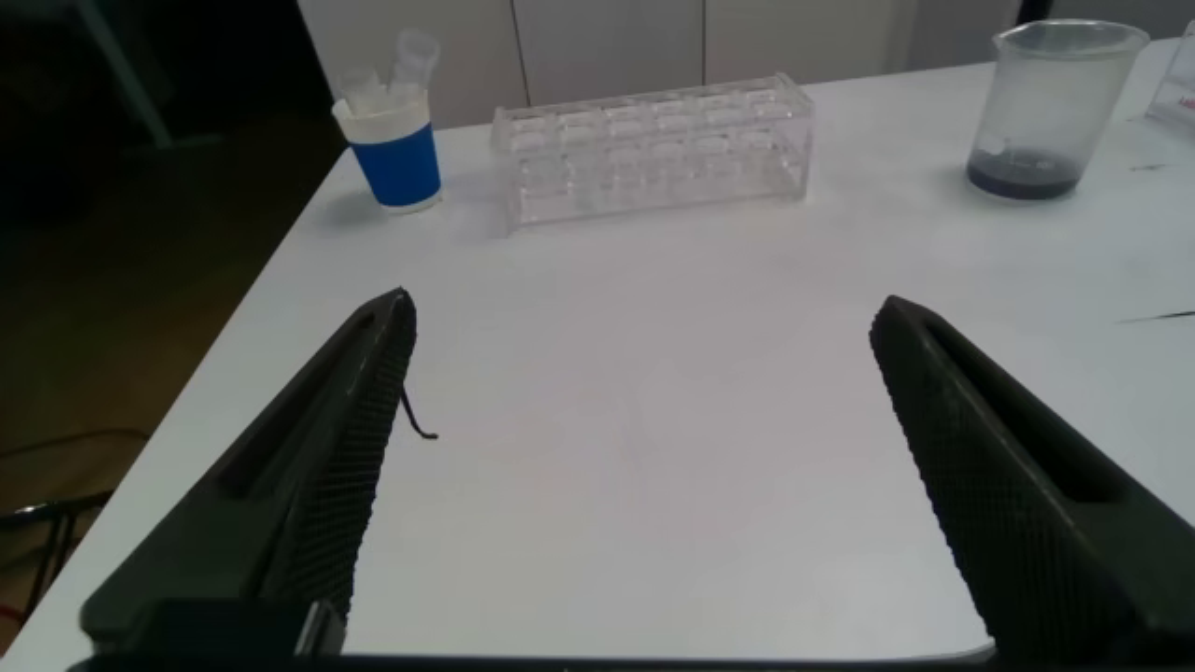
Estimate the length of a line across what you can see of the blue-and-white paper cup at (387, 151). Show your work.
True size: about 8.4 cm
Opposite edges: (381, 112), (397, 211)
Apparent size = sqrt((397 - 381)^2 + (211 - 112)^2) = 100 px
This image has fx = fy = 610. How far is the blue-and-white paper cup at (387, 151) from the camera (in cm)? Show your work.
Distance from the camera = focal length * true size / apparent size = 610 * 8.4 / 100 = 51.2 cm
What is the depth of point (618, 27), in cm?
126.5
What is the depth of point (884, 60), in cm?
106.5
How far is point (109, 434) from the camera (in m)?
1.477
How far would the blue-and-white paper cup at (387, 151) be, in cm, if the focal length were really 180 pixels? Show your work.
Distance from the camera = focal length * true size / apparent size = 180 * 8.4 / 100 = 15.1 cm
